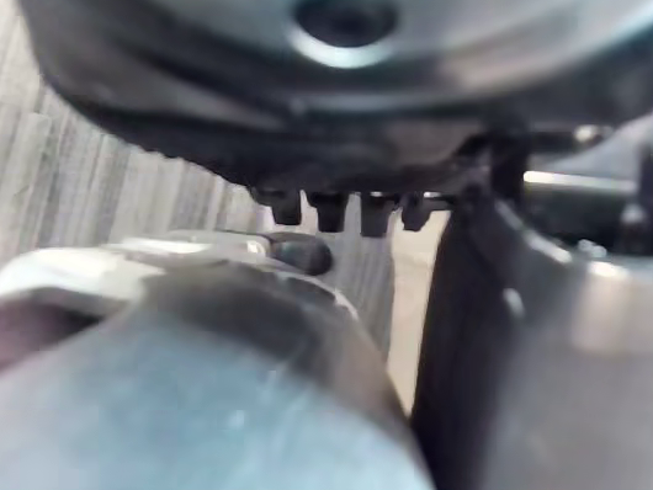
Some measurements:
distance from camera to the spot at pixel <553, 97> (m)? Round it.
0.05 m.
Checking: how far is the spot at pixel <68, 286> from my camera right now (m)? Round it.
0.08 m.
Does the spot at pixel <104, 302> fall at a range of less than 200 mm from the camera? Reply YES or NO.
YES.
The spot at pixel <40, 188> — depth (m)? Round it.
0.53 m.
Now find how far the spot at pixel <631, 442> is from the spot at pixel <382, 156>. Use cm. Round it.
5 cm.
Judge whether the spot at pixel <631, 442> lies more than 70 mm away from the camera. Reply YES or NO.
NO.
